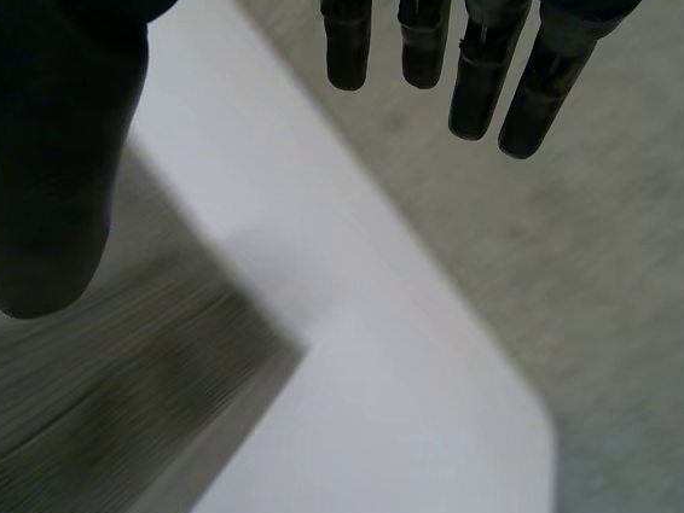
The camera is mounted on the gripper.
depth from camera for the surface at [584, 178]
=> approximately 21.0 inches
depth from camera for the surface at [607, 273]
=> approximately 21.8 inches
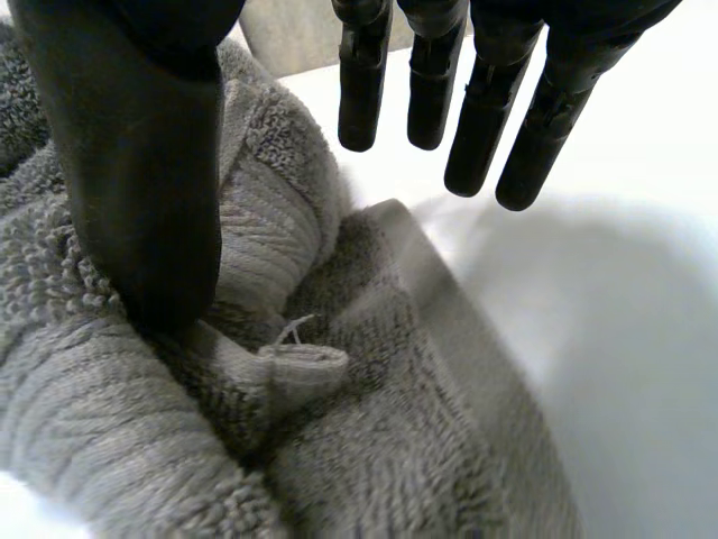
depth from camera for the surface at [331, 80]
=> approximately 27.2 inches
depth from camera for the surface at [261, 37]
=> approximately 32.1 inches
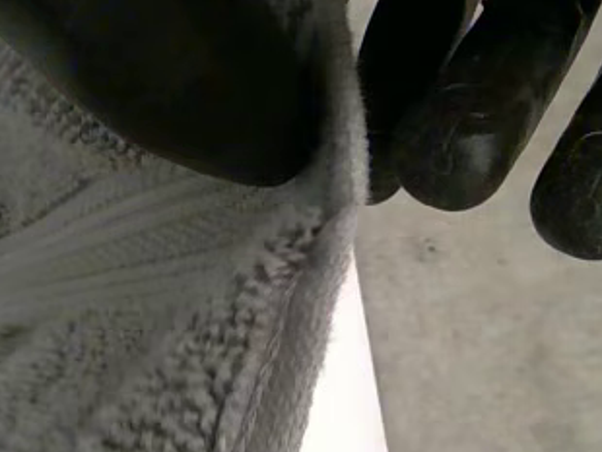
depth from camera for the surface at [468, 377]
=> approximately 26.7 inches
depth from camera for the surface at [451, 445]
=> approximately 26.8 inches
